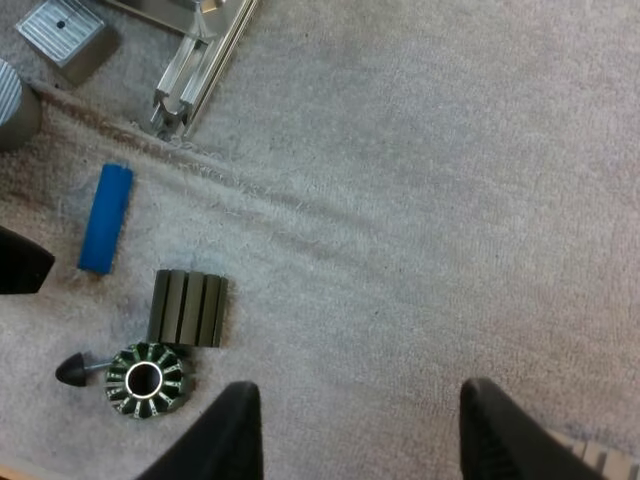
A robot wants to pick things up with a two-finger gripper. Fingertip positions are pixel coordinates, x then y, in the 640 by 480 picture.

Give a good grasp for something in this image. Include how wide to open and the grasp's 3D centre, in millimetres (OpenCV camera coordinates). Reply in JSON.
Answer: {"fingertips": [[75, 215], [142, 226]], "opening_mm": 40, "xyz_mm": [-132, -18, 369]}

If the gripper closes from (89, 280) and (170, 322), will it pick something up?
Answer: No

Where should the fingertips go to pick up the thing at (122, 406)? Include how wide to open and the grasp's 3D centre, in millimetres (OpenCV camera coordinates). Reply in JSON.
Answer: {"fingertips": [[131, 325], [234, 364]], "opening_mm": 63, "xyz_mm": [-84, 55, 351]}

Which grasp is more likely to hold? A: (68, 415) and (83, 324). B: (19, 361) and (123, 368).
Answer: A

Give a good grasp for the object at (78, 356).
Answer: [[72, 404], [80, 335]]

